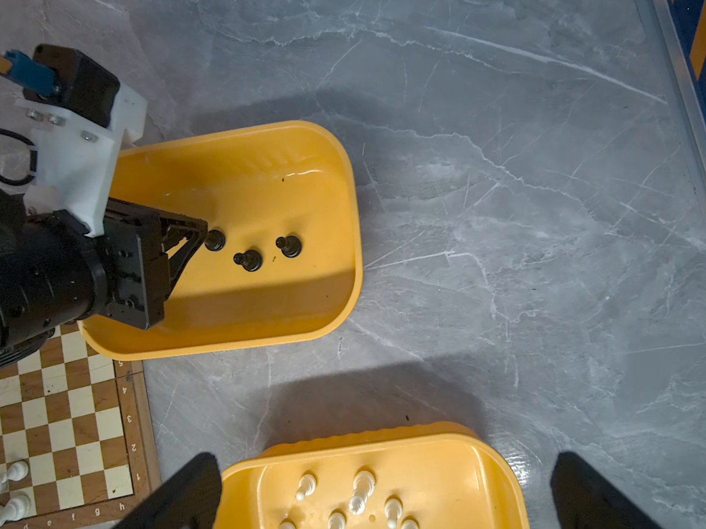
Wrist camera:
If the camera were level and pointing due south, would the board near (57, 412) be toward the west or east?
[1] east
[2] west
1
Moving sideways, through which edge could the board near (57, 412) leave the frame after the shorter trip: right or left?
[1] left
[2] right
1
